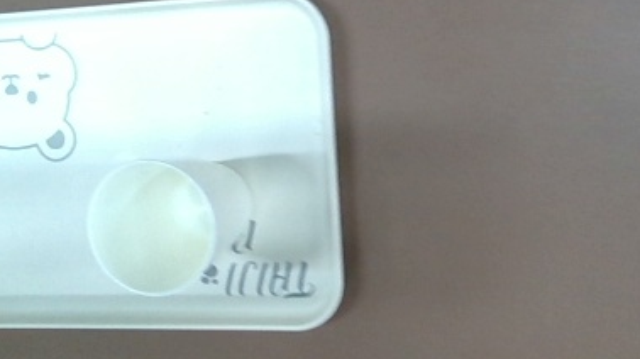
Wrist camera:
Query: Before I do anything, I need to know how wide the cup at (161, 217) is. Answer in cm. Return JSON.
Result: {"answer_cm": 9.3}
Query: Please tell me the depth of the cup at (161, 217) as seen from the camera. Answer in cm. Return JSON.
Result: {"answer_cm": 42.7}
